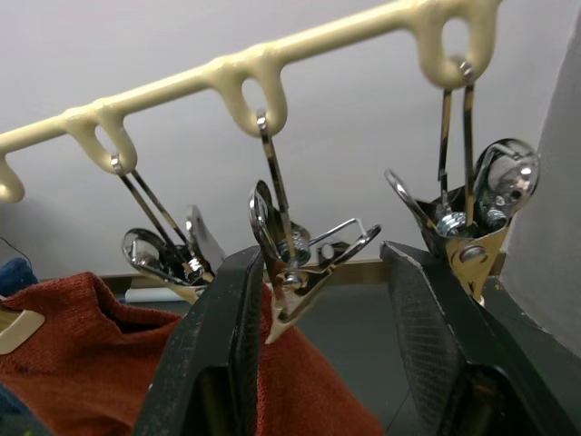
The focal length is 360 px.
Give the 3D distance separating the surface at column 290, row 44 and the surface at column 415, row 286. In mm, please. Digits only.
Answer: 68
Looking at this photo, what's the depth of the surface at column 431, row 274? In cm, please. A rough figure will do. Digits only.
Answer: 8
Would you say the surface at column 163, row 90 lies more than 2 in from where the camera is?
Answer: Yep.
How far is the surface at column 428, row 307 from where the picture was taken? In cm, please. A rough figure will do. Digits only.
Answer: 7
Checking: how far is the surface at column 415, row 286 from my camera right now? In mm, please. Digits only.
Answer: 81
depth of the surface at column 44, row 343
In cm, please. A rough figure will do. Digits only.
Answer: 12
